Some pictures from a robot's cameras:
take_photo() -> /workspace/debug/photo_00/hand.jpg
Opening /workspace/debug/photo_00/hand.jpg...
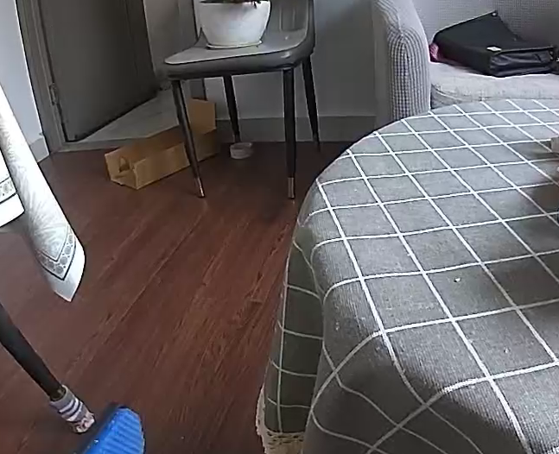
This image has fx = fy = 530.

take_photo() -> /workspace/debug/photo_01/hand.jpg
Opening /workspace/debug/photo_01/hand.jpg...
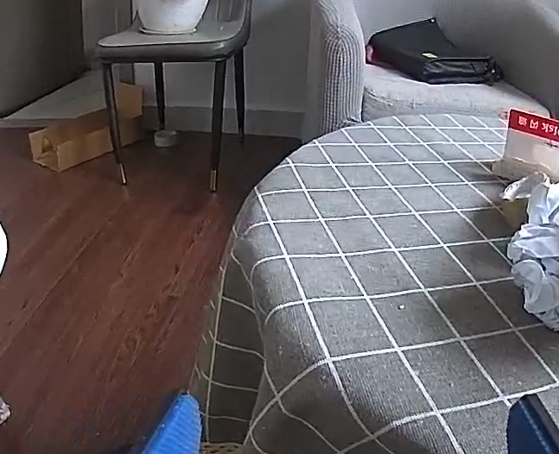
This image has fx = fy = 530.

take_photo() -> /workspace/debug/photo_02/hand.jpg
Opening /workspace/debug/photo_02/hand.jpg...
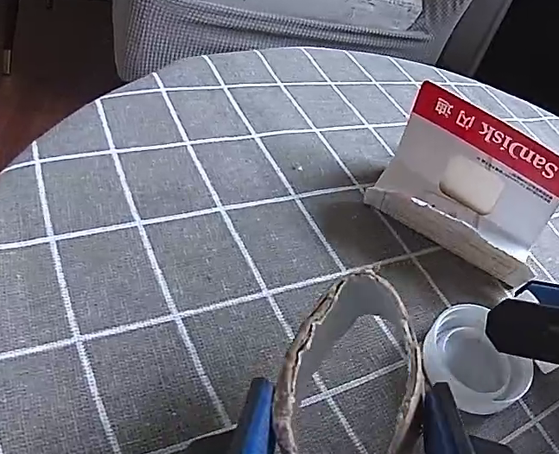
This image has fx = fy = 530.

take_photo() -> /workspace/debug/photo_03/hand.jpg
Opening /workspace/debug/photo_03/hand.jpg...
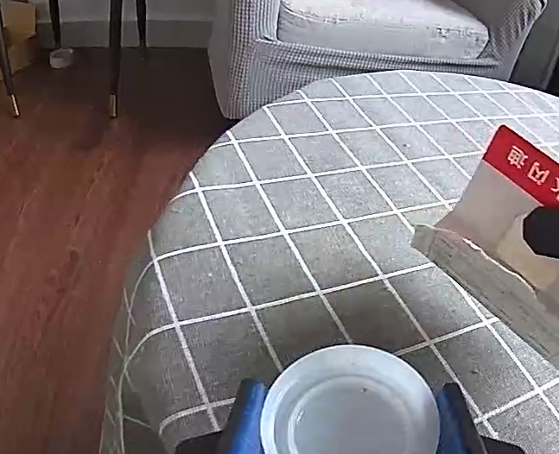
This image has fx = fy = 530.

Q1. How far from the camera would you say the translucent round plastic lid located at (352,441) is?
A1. 11.5 centimeters

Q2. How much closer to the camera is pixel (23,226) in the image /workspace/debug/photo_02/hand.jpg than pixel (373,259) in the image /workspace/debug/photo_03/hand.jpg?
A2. 7.9 centimeters

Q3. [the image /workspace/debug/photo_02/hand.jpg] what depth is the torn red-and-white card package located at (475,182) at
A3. 21.7 centimeters

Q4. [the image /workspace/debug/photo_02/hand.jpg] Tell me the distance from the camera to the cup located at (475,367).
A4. 17.3 centimeters

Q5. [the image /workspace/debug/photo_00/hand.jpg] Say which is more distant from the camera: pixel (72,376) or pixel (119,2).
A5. pixel (119,2)

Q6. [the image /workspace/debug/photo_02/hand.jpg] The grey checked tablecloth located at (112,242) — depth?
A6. 17.7 centimeters

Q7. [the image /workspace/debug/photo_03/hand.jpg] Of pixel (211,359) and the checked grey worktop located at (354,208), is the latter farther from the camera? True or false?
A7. true

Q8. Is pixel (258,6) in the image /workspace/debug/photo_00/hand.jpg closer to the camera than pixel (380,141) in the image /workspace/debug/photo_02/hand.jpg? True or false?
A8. false

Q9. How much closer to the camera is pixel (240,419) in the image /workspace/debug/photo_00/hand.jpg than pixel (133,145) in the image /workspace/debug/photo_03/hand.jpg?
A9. 38.7 centimeters

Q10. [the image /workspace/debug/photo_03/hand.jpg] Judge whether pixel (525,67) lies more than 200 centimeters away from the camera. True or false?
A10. false

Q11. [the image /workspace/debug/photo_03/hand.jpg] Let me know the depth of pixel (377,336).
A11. 21.6 centimeters

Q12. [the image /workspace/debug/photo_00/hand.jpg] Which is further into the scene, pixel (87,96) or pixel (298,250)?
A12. pixel (87,96)

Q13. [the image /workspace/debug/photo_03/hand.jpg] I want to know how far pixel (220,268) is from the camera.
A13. 23.8 centimeters

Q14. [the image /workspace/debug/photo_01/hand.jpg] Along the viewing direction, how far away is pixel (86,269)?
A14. 119.7 centimeters

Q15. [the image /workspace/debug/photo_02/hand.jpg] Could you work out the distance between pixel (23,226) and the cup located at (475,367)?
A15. 16.6 centimeters

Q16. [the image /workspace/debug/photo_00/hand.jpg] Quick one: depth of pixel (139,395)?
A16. 93.0 centimeters

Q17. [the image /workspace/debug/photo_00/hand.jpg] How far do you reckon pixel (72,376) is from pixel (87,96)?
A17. 188.4 centimeters

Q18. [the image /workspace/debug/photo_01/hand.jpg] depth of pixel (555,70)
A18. 116.0 centimeters

